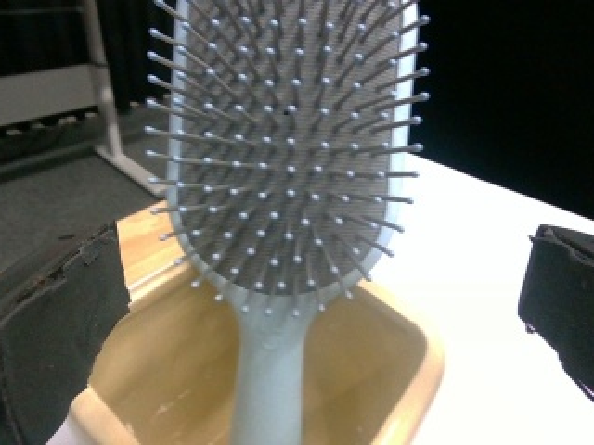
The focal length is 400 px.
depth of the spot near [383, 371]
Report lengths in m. 0.137
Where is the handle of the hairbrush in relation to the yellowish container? The handle of the hairbrush is in or over the yellowish container.
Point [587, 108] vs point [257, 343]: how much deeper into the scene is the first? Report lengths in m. 0.465
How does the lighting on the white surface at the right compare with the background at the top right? The surface is bright; the background is very dark
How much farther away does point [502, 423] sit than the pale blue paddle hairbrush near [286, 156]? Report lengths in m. 0.119
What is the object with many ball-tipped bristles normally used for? Brushing hair
